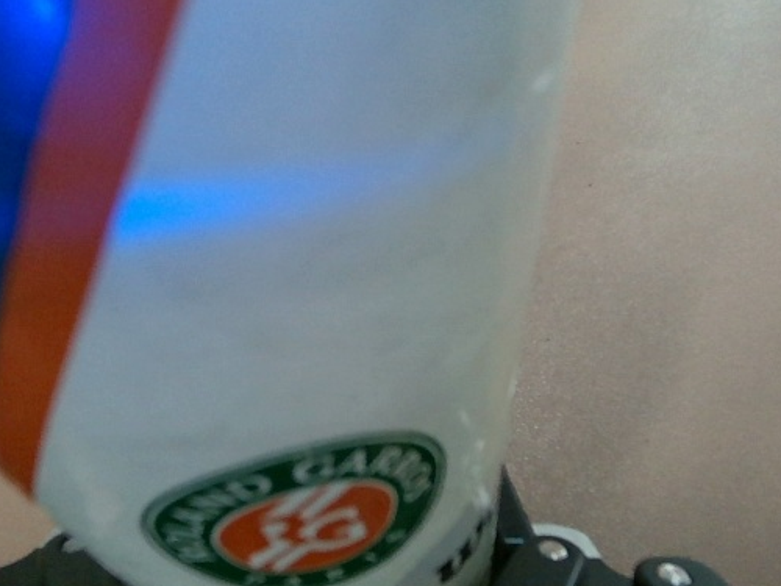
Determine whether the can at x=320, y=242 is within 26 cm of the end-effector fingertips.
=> yes
